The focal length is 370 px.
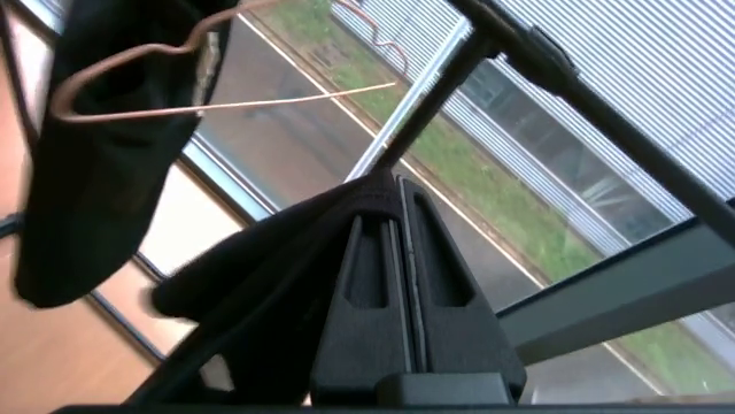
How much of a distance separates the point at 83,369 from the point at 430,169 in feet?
3.431

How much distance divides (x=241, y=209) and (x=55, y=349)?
652 mm

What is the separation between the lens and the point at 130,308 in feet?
3.434

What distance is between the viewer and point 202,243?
124.7 cm

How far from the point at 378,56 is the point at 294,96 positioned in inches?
12.94

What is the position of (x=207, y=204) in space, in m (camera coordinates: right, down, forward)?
(-0.564, -0.007, 1.333)

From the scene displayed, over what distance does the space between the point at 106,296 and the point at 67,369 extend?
197 millimetres

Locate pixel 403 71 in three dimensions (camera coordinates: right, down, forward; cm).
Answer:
(9.8, -34.6, 96.9)

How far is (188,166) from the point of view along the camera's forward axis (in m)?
1.378

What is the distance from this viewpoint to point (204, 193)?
135.4 cm

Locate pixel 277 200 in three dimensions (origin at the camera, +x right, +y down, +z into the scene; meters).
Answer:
(-0.350, -0.021, 1.489)

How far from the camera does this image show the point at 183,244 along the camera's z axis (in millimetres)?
1208

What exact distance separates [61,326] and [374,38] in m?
1.089

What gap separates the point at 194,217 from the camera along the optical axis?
1277mm

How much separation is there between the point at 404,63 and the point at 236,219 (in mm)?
813

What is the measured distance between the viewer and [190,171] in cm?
137.2

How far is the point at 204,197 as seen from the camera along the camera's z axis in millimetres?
1343

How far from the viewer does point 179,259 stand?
1181 millimetres
